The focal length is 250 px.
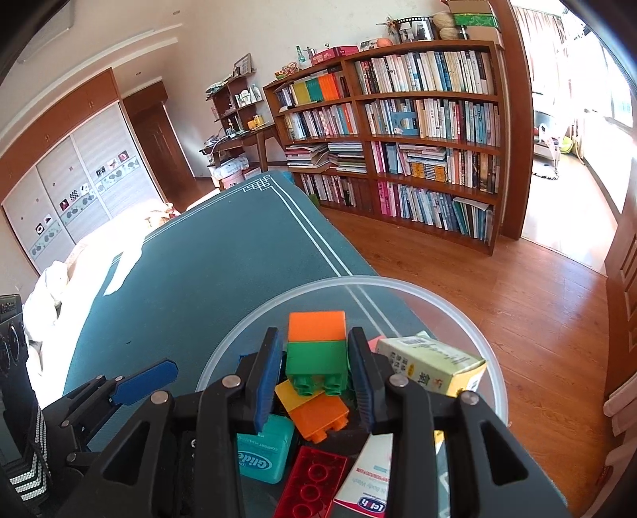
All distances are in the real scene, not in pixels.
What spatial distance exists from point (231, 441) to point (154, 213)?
136.6 centimetres

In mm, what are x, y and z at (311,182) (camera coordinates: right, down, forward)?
(-16, -704, 1817)

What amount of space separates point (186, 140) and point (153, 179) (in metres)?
1.566

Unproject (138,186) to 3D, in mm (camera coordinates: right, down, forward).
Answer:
(-2329, -1149, 2507)

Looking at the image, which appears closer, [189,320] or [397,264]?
[189,320]

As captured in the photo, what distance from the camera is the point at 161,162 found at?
3686 mm

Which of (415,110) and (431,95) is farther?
(415,110)

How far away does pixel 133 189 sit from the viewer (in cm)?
246.7

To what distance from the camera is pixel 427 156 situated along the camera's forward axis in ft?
3.512

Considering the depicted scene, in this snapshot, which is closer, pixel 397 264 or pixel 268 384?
pixel 268 384

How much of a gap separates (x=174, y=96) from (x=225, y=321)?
472.4 cm

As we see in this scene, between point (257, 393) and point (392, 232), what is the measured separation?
1.485 metres

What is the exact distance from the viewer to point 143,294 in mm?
342

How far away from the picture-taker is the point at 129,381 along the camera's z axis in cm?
12.0

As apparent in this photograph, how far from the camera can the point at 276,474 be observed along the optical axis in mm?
112

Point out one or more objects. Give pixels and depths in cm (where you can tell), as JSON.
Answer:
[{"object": "red brick", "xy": [314, 481], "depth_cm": 11.1}, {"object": "wooden floor", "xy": [537, 302]}, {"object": "teal floss box", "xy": [262, 448], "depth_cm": 12.2}, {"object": "clear plastic bowl", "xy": [444, 305]}, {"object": "orange-yellow brick", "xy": [314, 410], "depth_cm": 12.4}]

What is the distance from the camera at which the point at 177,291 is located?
1.041 ft

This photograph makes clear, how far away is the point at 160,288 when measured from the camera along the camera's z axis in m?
0.336
